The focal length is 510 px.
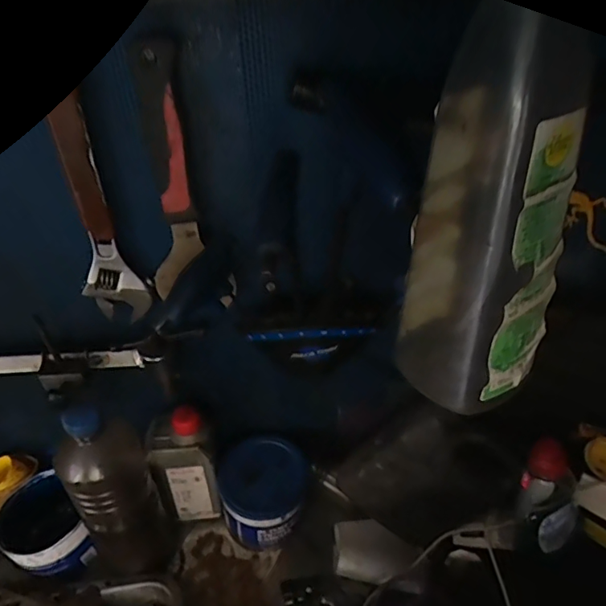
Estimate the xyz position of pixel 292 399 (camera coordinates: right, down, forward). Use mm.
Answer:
(-12, 115, 608)

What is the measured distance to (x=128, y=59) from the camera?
0.369 meters

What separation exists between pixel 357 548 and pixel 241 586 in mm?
139

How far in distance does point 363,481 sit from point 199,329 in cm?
24.9

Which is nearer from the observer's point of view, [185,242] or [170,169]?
[170,169]

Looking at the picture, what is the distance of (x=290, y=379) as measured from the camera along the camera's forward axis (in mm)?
586

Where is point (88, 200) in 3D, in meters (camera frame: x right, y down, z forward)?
(-0.181, -0.086, 0.429)

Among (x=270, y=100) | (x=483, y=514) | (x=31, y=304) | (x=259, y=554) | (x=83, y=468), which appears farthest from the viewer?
(x=259, y=554)

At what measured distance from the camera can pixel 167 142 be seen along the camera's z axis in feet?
1.329

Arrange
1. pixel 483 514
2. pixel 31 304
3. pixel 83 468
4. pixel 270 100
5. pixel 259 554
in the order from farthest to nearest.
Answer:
pixel 259 554, pixel 483 514, pixel 31 304, pixel 83 468, pixel 270 100

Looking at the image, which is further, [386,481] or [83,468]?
[386,481]

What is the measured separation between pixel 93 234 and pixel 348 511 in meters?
0.441

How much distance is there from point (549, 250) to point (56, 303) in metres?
0.453

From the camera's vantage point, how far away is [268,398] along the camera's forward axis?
0.604 meters

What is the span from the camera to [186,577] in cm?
59.1

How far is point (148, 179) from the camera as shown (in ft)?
1.403

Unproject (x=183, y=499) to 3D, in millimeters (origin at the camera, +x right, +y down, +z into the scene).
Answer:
(-142, 234, 606)

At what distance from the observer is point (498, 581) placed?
1.754 ft

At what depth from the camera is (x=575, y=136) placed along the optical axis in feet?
0.581

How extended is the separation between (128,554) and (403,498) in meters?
0.300

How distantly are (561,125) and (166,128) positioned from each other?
12.23 inches

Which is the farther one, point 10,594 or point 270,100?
point 10,594

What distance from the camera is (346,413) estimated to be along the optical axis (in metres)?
0.615
